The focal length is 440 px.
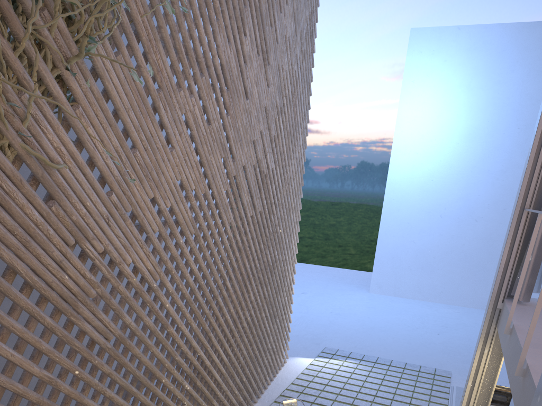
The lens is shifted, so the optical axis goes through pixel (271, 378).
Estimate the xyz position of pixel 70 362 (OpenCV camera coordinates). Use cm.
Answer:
(-72, -6, 156)

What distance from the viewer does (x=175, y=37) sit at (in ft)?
6.07

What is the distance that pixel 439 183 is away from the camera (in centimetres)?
782

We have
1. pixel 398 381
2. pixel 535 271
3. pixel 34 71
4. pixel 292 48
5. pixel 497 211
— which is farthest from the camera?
pixel 497 211

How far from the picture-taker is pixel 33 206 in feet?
4.31

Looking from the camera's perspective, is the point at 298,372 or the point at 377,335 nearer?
the point at 298,372

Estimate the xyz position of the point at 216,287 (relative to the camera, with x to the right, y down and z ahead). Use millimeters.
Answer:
(-364, -605, 2920)

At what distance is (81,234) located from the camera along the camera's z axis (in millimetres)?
1505

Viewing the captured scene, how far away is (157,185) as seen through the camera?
191cm

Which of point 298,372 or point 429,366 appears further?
point 429,366

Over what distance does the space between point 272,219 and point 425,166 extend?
5585mm

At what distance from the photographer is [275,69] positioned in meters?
3.08

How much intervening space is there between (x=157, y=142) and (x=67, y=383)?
219cm

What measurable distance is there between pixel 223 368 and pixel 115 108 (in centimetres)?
178

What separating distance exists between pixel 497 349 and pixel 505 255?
582mm

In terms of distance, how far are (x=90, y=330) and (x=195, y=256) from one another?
37.7 inches

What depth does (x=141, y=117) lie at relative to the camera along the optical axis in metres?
1.70

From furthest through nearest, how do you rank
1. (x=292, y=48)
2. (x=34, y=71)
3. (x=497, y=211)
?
1. (x=497, y=211)
2. (x=292, y=48)
3. (x=34, y=71)

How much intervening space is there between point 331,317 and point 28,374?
600 centimetres

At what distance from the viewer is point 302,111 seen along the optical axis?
3.96 meters

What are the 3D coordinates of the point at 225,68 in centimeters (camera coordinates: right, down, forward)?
(-24, -166, 234)

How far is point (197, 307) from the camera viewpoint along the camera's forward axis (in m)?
2.69

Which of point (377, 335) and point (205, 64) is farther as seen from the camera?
point (377, 335)
